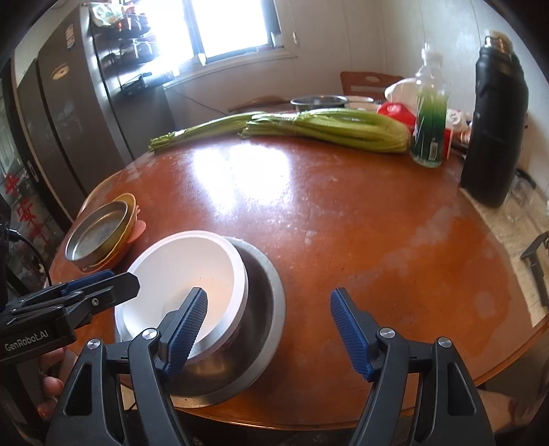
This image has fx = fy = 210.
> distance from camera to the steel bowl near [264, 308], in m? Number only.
0.136
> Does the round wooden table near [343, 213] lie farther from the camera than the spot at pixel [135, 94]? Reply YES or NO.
NO.
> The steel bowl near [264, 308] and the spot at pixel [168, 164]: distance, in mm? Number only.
500
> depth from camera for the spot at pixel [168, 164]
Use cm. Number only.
49.0
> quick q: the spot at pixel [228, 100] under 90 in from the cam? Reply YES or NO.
YES.
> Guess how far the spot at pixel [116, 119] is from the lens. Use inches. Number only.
28.2
